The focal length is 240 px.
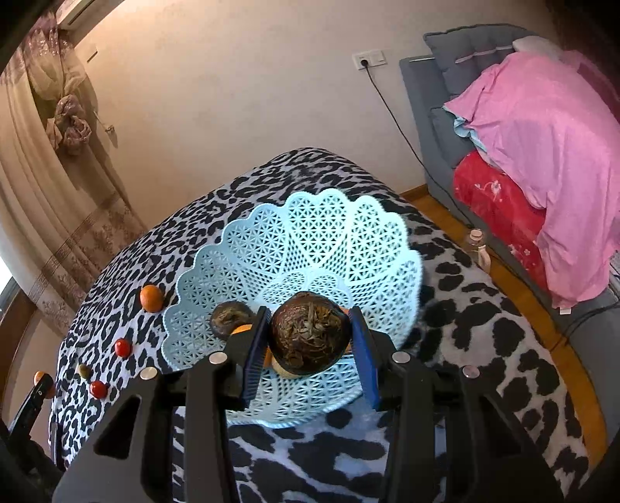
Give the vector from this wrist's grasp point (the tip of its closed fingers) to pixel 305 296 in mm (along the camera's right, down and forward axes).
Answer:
(-2, -16, -16)

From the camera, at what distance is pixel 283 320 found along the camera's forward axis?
0.342 ft

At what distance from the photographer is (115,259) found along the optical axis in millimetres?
527

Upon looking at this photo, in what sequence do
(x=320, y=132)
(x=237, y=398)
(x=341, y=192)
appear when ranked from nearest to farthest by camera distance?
(x=237, y=398) → (x=341, y=192) → (x=320, y=132)

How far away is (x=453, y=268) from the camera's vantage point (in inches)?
7.06

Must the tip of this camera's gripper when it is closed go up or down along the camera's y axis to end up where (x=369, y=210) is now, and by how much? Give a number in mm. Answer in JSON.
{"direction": "up", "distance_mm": 74}

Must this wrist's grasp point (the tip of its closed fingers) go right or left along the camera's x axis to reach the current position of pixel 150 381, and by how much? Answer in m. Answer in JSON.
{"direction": "left", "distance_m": 0.052}

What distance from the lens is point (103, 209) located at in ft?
3.159

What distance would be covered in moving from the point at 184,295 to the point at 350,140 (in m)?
1.181

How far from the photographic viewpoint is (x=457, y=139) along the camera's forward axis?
0.886 m

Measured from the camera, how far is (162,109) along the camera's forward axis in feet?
2.864

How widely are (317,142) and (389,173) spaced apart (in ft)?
1.512

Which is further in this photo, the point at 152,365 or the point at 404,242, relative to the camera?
the point at 152,365

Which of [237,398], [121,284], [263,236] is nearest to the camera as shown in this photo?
[237,398]

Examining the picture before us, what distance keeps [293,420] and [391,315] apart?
0.090m

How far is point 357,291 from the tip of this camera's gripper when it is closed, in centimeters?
8.3

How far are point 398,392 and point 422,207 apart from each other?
4.777 feet

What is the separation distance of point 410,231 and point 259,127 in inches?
41.86

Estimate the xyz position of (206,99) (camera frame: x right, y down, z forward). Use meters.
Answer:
(-0.488, -0.750, 0.902)

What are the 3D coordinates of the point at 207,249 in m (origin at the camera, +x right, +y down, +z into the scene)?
(-0.107, -0.005, 0.241)

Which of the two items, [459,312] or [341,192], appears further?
[341,192]

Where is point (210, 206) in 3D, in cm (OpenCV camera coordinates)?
(-20.7, -10.3, 47.9)

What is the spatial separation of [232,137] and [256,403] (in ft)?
3.890

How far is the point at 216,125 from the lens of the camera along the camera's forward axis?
99.4cm

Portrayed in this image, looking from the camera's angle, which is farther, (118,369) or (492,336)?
(118,369)

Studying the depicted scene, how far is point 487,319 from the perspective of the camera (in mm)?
135

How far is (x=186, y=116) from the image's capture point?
3.051 feet
